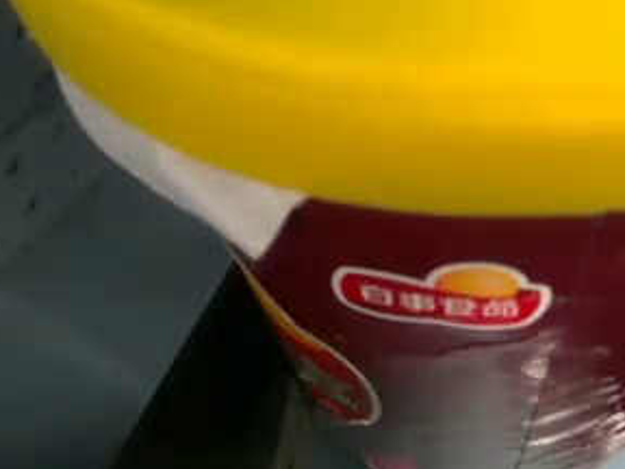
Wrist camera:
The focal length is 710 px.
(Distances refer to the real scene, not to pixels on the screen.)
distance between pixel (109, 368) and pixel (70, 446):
32 mm
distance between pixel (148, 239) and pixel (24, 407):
84 mm
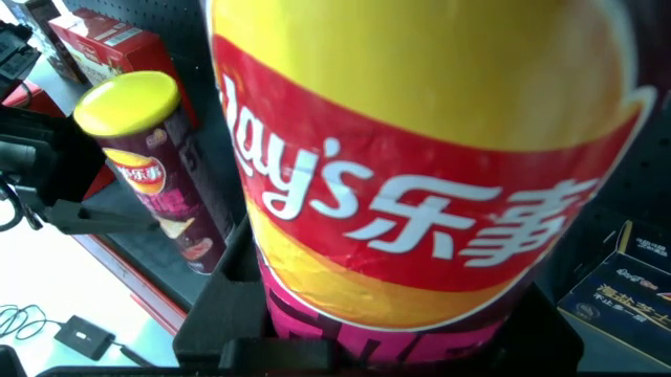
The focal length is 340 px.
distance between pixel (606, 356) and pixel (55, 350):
1926 mm
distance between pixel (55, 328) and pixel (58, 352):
120 mm
